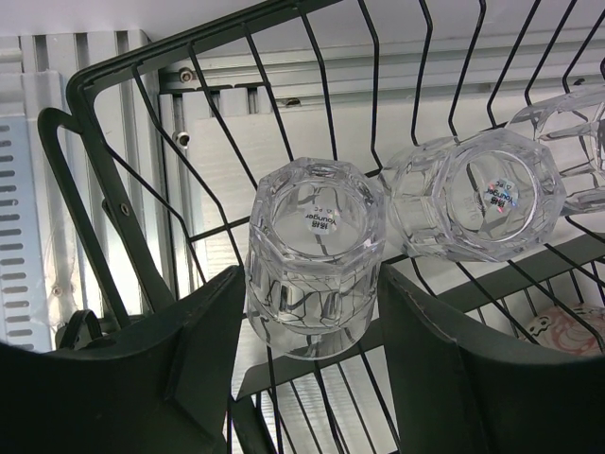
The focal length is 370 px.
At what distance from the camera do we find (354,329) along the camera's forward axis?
0.15 metres

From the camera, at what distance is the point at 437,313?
94mm

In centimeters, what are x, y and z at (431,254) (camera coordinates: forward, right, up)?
(17.0, 5.7, -1.3)

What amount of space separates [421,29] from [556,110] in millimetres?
163

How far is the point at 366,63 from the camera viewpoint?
293 mm

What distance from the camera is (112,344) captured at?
0.238 ft

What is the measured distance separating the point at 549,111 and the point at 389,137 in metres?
0.12

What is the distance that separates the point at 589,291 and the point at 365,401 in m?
0.18

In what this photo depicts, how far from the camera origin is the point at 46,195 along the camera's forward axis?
0.27 m

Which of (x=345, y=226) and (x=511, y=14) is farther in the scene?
(x=511, y=14)

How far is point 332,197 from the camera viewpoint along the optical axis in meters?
0.14

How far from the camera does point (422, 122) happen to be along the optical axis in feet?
0.92

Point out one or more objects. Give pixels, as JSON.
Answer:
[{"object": "dish rack", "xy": [95, 104]}, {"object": "clear glass", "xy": [317, 227]}]

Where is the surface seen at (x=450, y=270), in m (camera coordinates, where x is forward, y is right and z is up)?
(0.275, 0.107, -0.032)

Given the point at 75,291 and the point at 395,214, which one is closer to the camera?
the point at 395,214

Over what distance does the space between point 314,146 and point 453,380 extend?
0.23 metres

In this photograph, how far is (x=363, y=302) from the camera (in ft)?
0.49

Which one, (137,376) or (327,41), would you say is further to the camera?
(327,41)
